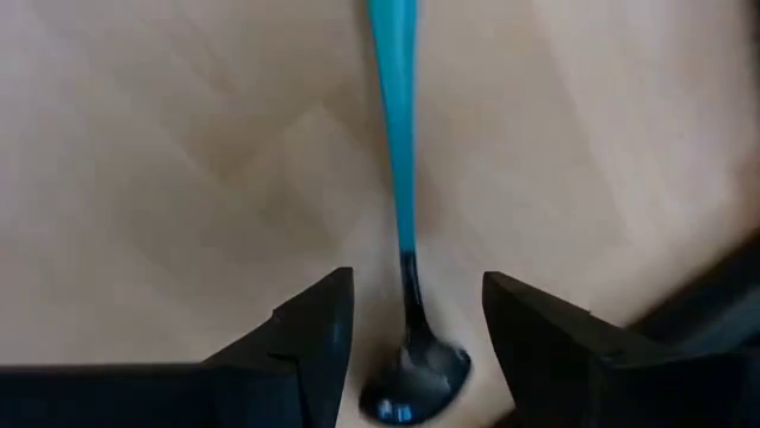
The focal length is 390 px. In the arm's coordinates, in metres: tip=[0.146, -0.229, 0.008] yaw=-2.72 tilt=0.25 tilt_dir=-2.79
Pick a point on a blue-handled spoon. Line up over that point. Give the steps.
Blue-handled spoon: pixel (399, 214)
Going straight down, the gripper lands at: (407, 262)
Offset right in the picture: about -0.003 m
Offset up in the picture: about 0.017 m
Picture right, in the arm's axes = (cos(yaw), sin(yaw)) = (cos(-2.72), sin(-2.72)) = (-0.912, -0.409)
Picture up, in the arm's axes = (-sin(yaw), cos(yaw)) = (0.409, -0.912)
Move = offset right * picture right + offset up * picture up = -0.003 * (-0.912, -0.409) + 0.017 * (0.409, -0.912) = (0.010, -0.014) m
New position = tip + move = (0.146, -0.229) + (0.010, -0.014) = (0.156, -0.243) m
Distance to move = sqrt(0.010^2 + (-0.014)^2) = 0.017 m
Lined up before moving (within 0.02 m)? 0.017 < 0.02, so yes
